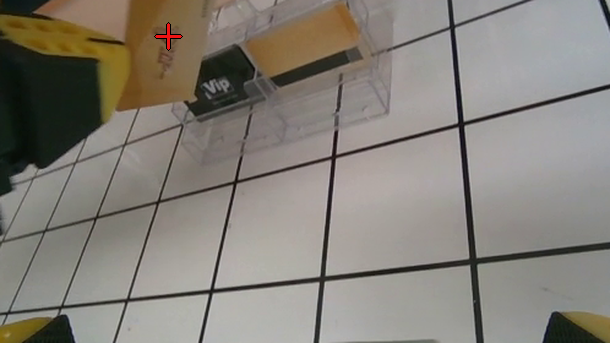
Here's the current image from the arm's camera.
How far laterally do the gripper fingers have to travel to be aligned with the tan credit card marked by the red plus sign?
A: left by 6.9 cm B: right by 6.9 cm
A
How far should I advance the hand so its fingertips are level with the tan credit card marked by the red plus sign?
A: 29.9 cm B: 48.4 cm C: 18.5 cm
C
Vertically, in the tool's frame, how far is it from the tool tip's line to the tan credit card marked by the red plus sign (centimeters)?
up by 2.0 cm
